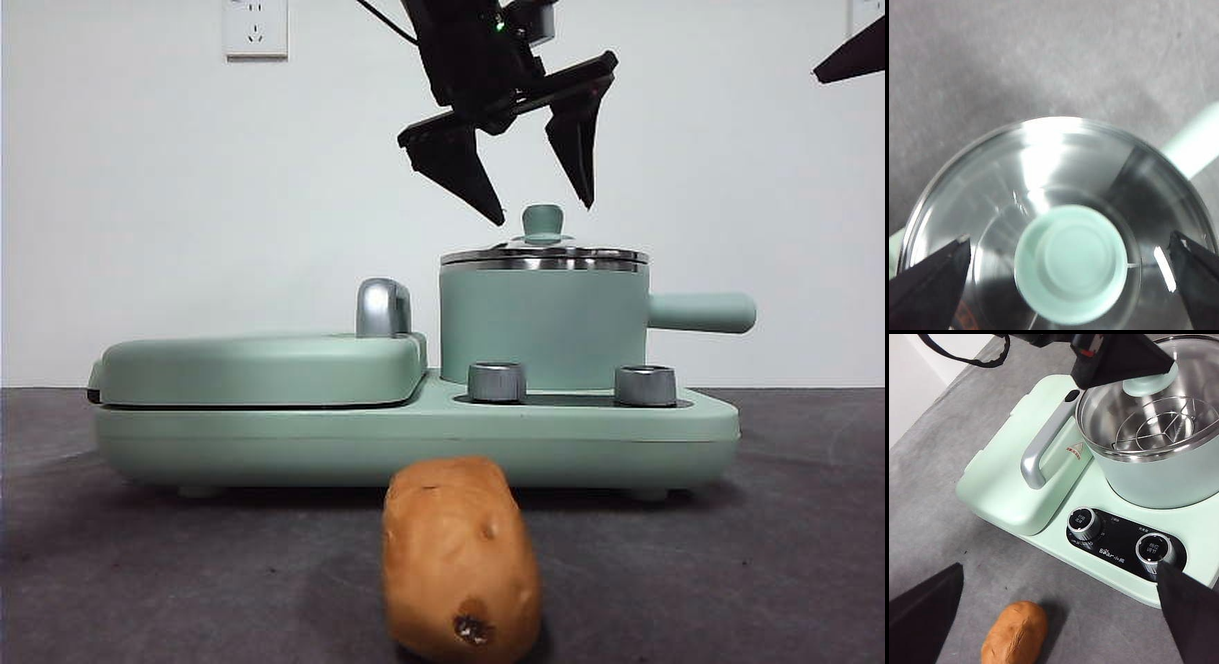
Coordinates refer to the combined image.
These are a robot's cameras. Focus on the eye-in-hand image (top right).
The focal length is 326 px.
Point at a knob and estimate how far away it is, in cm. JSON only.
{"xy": [1072, 263], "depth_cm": 12.1}
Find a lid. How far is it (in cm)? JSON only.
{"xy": [1044, 165], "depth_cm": 19.4}
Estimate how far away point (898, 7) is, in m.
0.376
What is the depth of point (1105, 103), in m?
0.358
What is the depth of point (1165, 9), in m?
0.409
